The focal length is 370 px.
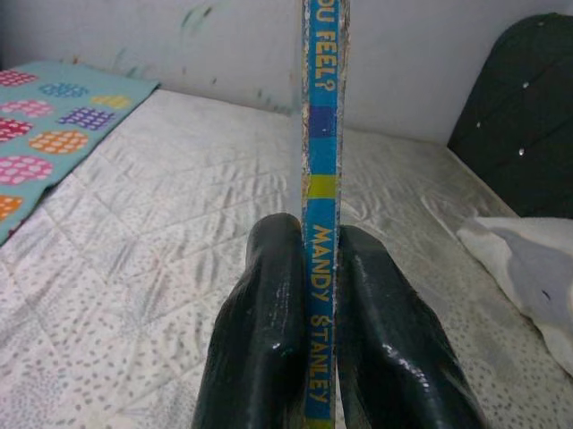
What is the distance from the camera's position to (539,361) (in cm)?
65.9

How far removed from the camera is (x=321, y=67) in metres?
0.082

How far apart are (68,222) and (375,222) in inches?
26.81

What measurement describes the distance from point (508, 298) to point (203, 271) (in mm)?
646

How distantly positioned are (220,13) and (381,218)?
96.7cm

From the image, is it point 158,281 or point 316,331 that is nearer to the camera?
point 316,331

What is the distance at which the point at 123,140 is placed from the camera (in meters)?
0.987

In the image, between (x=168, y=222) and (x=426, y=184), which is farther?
(x=426, y=184)

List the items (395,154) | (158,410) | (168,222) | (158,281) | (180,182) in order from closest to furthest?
(158,410) → (158,281) → (168,222) → (180,182) → (395,154)

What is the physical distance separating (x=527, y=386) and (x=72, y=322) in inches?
28.25

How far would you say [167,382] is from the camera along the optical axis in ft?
1.533

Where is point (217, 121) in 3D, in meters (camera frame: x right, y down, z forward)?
(-0.258, -0.324, 1.262)

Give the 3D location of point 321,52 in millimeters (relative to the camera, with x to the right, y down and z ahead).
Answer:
(7, -36, 82)

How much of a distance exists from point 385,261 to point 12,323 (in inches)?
23.17

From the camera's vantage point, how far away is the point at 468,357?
62.0 cm

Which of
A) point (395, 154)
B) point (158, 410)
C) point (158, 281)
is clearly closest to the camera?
point (158, 410)

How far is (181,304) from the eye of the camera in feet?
1.883

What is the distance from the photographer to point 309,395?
8.1 centimetres

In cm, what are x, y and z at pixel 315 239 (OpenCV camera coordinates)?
(0.5, 0.5, 8.1)

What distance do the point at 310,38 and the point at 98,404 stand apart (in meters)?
0.493

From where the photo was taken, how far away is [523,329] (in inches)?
28.50

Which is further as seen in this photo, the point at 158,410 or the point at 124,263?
the point at 124,263

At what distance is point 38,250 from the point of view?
60.4 centimetres
